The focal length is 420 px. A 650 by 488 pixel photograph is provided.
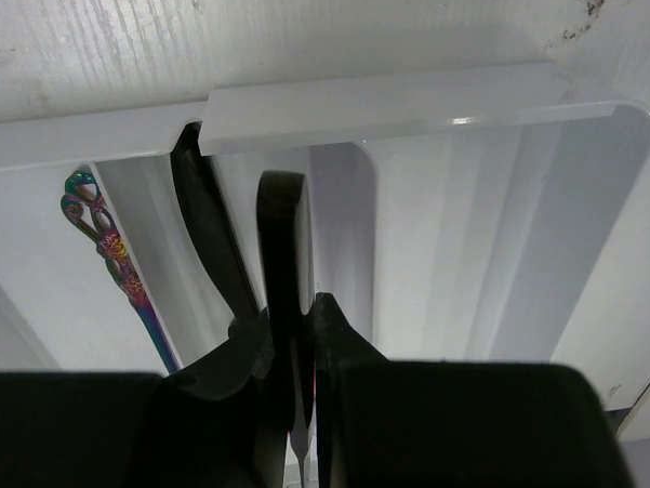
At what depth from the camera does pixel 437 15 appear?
0.453 ft

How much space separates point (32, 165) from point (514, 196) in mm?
175

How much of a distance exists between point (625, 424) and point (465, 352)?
0.637 ft

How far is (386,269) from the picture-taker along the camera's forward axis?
0.198 m

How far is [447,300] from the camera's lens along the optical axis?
0.715 ft

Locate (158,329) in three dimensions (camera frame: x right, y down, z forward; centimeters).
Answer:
(-7.8, 4.0, 19.5)

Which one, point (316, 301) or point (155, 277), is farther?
point (155, 277)

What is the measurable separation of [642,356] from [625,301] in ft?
0.231

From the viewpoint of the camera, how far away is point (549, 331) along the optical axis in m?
0.190

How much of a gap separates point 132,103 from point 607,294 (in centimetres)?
25.6

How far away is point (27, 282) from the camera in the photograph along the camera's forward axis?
17.4cm

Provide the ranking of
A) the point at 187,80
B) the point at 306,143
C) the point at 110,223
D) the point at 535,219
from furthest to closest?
1. the point at 535,219
2. the point at 110,223
3. the point at 187,80
4. the point at 306,143

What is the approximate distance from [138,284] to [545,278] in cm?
17.9

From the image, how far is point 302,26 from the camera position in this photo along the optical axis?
13.5cm

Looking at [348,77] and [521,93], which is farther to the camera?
[348,77]

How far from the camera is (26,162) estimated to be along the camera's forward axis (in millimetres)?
111

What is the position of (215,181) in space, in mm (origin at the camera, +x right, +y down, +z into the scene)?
(-40, -23, 154)

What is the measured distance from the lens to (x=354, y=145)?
157mm

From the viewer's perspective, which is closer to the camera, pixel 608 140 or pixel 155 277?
pixel 608 140

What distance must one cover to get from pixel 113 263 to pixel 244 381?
0.411 ft

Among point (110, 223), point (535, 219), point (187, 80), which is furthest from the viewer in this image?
point (535, 219)

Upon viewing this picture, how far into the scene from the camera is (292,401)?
109mm

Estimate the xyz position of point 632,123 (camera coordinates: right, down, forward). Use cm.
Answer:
(9.2, -3.6, 12.8)
